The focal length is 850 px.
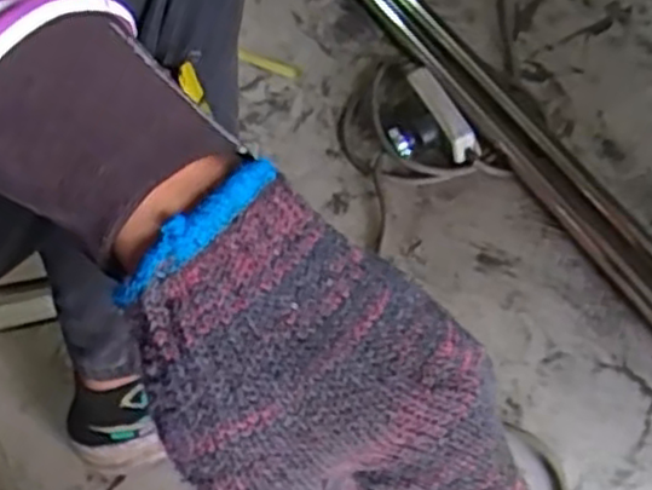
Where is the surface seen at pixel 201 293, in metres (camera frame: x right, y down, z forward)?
(-0.031, 0.012, 0.215)

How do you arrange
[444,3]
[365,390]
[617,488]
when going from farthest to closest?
[444,3]
[617,488]
[365,390]

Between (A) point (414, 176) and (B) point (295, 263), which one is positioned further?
(A) point (414, 176)

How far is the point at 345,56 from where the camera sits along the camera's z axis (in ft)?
3.111

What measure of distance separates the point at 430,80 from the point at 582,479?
41.8cm

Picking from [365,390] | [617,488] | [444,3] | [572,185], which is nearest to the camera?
[365,390]

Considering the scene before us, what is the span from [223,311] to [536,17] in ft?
2.741

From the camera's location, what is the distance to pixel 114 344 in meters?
0.560

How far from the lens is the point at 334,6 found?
99.3 cm

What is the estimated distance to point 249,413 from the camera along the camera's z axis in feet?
0.694

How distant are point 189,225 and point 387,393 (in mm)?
65

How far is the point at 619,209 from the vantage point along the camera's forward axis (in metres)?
0.803

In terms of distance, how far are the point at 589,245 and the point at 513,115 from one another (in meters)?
0.158

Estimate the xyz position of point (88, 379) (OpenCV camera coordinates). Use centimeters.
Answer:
(-16.7, 9.5, 61.3)

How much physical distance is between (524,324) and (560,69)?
0.316 metres

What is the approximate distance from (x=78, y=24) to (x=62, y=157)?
0.142ft

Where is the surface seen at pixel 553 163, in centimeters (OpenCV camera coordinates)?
(22.7, -8.1, 83.3)

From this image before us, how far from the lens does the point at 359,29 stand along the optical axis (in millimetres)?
970

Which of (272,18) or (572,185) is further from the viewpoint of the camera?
(272,18)

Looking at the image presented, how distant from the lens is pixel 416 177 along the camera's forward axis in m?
0.837

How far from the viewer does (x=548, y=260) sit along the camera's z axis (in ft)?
2.570

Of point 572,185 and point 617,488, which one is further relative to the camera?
point 572,185

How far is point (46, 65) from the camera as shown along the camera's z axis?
0.230 metres
